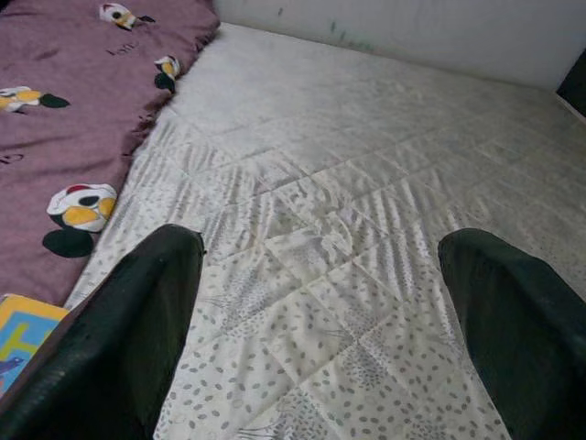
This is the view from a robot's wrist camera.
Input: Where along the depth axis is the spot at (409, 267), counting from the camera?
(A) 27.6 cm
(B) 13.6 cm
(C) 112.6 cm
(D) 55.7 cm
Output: D
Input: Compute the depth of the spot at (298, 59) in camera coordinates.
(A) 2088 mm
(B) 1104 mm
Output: B
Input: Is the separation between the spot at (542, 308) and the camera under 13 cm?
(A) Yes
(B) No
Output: A
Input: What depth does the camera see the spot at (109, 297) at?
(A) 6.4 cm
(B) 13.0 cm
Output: A
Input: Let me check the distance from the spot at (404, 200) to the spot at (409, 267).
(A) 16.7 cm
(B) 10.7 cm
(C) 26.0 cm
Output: A
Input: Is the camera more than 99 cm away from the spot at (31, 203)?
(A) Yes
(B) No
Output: B
